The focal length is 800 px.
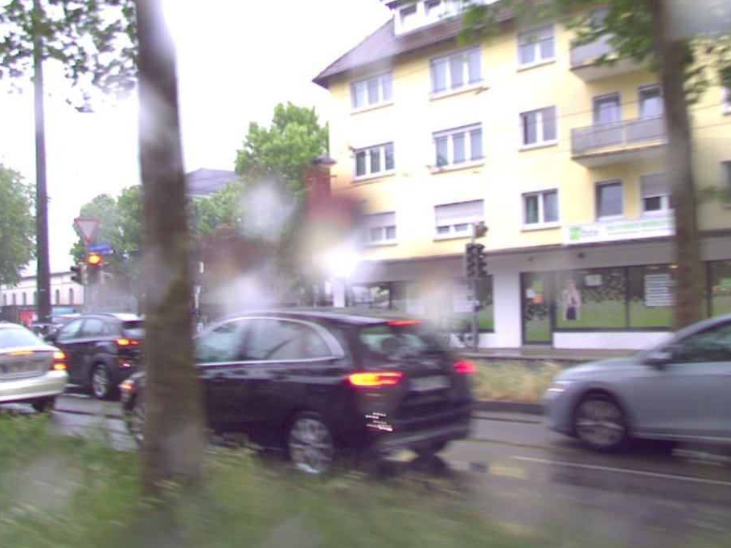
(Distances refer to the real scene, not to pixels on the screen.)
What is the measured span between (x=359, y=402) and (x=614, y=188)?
21.4m

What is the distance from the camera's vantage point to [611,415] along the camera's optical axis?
26.5 feet

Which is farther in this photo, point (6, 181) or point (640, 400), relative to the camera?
point (6, 181)

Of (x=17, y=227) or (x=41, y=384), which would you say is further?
(x=17, y=227)

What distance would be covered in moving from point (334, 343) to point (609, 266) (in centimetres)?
2044

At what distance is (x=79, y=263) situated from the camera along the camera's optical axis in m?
70.5

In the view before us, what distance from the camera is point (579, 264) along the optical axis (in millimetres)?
26547

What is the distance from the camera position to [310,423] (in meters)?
7.04

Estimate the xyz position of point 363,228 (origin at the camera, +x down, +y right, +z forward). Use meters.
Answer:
(-1.81, -0.07, 33.34)

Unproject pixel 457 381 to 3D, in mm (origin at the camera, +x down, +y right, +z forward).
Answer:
(944, 840, 7202)

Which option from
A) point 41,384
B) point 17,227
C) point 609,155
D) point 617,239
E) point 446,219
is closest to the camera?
point 41,384

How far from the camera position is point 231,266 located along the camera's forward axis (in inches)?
3050

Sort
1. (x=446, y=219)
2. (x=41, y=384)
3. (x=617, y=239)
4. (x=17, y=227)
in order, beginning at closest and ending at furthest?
(x=41, y=384), (x=617, y=239), (x=446, y=219), (x=17, y=227)

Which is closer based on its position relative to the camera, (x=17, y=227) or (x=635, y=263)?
(x=635, y=263)

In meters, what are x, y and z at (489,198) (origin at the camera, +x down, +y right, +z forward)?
(-2.62, 4.49, 29.08)

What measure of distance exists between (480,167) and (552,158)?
303 centimetres

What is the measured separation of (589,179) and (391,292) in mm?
9357

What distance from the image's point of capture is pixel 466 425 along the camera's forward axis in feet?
23.4

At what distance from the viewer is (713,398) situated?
23.9 feet

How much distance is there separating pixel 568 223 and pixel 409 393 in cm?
2093

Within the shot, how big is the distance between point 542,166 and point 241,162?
68.1 ft

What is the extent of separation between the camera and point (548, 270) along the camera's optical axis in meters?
27.4

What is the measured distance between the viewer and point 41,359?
11.8 meters
